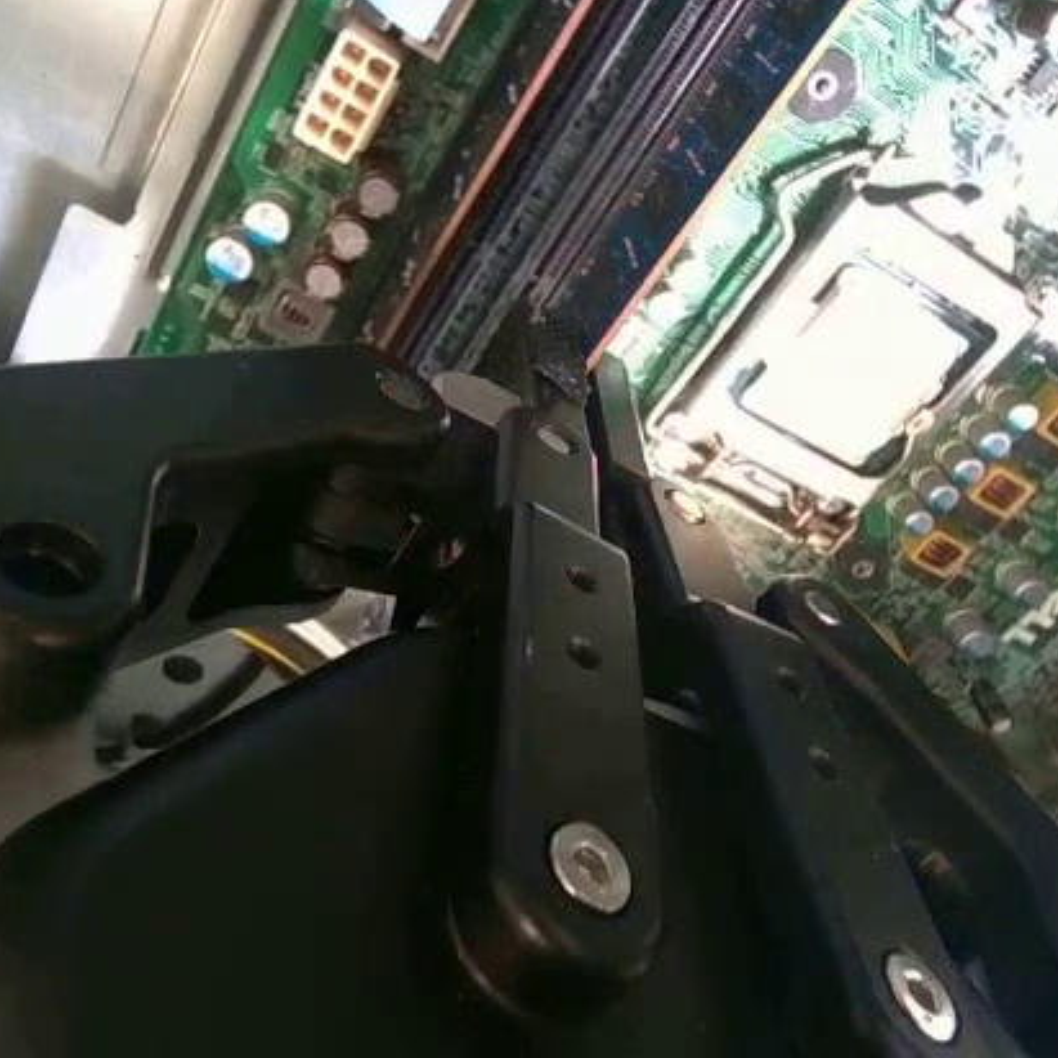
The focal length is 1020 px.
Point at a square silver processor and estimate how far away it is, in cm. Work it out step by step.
Location: (884, 323)
Endpoints: (724, 487), (960, 240)
Span in pixels = √((960 − 724)² + (487 − 240)²) = 342 px
Actual span ≈ 6.5 cm
Depth = focal length × actual span ÷ span in pixels = 1020 × 6.5 ÷ 342 = 19.4 cm
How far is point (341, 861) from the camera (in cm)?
6.4
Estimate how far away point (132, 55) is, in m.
0.181
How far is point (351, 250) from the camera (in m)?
0.171
